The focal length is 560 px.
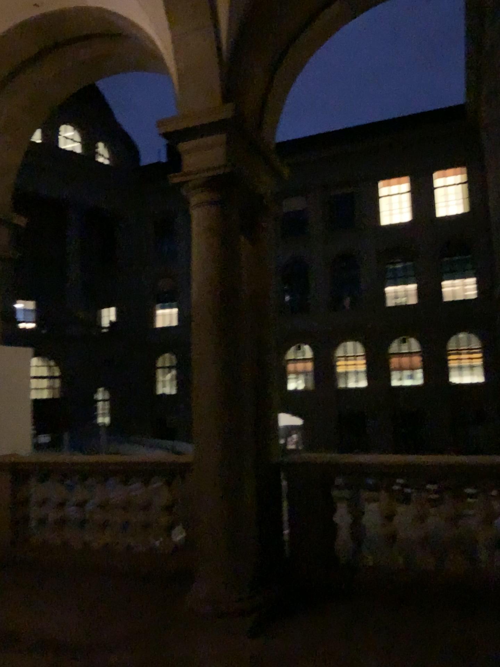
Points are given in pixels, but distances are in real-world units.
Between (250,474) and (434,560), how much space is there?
1.44 meters

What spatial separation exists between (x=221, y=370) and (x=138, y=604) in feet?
6.02

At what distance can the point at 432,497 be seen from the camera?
4020mm

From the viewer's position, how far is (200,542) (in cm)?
398

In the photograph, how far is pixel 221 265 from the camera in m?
3.98

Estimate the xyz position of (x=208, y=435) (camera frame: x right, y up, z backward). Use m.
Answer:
(-0.28, -0.75, -3.82)

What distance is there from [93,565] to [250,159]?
377 centimetres

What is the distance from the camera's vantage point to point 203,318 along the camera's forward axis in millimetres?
3896

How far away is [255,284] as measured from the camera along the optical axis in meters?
4.50

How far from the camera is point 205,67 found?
13.2ft

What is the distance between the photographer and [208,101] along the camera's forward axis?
4.06 meters

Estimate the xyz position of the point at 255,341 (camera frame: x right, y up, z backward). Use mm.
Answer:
(50, -120, -4441)

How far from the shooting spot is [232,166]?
4090mm

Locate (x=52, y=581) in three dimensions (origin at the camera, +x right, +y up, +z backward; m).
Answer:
(-1.63, -2.11, -4.62)

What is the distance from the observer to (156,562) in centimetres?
496
